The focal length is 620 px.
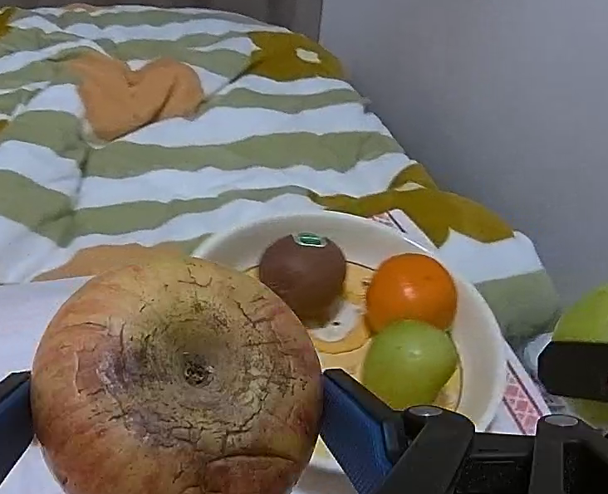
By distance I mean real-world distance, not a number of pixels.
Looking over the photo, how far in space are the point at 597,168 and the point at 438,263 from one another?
1.806 feet

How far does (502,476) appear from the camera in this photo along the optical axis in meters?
0.099

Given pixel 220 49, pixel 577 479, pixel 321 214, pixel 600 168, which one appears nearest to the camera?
pixel 577 479

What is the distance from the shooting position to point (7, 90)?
0.856m

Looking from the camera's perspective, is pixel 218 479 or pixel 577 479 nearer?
pixel 577 479

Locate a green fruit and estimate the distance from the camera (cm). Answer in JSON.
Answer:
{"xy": [410, 364], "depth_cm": 32.1}

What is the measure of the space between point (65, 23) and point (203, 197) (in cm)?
58.5

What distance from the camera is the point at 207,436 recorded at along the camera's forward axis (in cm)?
11.6

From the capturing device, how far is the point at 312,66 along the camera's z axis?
111.8 cm

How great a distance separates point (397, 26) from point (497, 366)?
0.946 meters

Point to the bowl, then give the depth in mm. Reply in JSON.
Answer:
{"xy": [482, 328], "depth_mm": 382}

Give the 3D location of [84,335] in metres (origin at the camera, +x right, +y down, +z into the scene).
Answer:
(-0.045, 0.019, 0.122)

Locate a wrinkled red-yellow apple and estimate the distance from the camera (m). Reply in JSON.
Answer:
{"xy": [174, 402], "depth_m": 0.118}

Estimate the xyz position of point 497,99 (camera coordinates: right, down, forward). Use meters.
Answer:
(0.321, -0.235, 0.959)

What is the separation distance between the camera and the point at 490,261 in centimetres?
63.6

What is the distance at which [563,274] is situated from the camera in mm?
885

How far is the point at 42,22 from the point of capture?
3.387ft

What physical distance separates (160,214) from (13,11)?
67.3 cm

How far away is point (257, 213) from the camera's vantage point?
0.690 metres

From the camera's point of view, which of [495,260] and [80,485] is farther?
[495,260]
